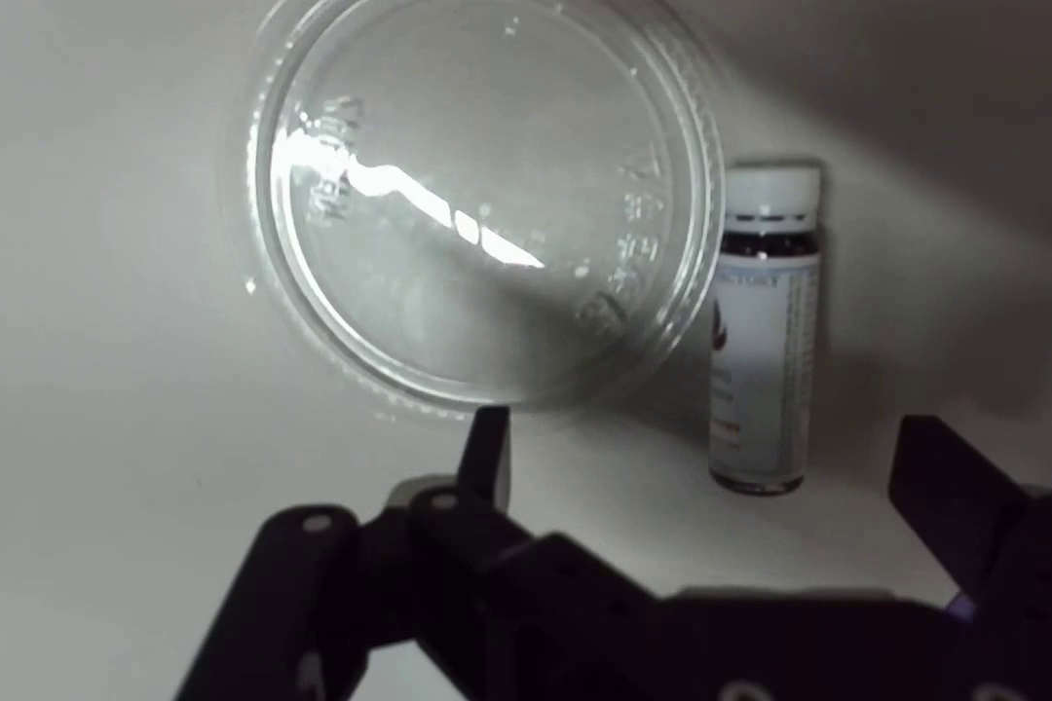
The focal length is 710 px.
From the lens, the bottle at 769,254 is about 167 millimetres away.
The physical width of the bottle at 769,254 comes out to 24 millimetres.
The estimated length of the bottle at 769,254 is 80 millimetres.
